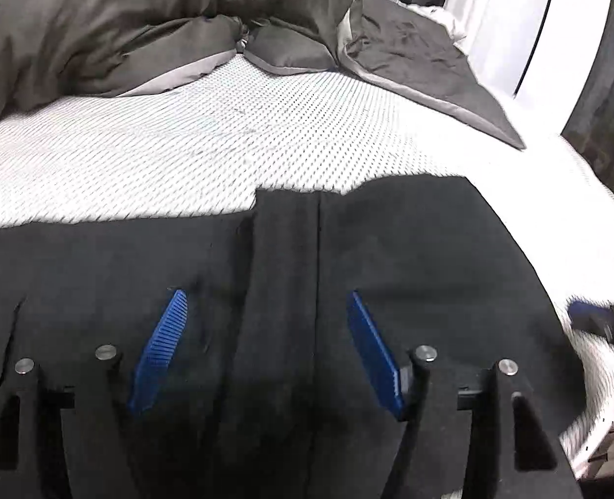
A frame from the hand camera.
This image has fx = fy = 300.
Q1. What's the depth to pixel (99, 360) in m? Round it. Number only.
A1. 0.07

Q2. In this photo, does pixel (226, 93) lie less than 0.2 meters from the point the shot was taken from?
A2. No

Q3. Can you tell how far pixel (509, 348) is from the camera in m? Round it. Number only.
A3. 0.20

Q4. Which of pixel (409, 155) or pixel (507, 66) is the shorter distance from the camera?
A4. pixel (409, 155)

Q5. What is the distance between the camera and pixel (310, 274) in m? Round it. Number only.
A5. 0.21

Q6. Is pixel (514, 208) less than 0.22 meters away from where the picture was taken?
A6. No

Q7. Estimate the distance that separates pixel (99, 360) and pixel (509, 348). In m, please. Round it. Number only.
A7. 0.26

